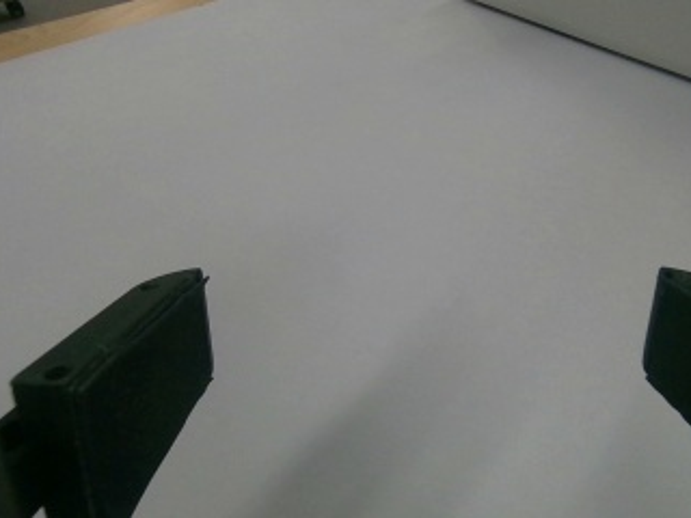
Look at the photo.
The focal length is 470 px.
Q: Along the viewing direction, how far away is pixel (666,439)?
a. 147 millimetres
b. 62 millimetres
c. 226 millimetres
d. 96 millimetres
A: a. 147 millimetres
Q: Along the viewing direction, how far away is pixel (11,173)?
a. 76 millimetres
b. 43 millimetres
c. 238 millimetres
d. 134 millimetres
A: c. 238 millimetres
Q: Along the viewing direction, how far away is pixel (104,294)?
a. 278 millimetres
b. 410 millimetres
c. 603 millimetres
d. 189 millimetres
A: d. 189 millimetres
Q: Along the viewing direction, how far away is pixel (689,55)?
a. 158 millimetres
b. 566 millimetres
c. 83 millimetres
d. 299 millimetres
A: d. 299 millimetres
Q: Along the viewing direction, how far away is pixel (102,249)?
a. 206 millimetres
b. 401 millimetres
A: a. 206 millimetres
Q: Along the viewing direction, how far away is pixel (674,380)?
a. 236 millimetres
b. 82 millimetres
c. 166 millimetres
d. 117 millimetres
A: b. 82 millimetres
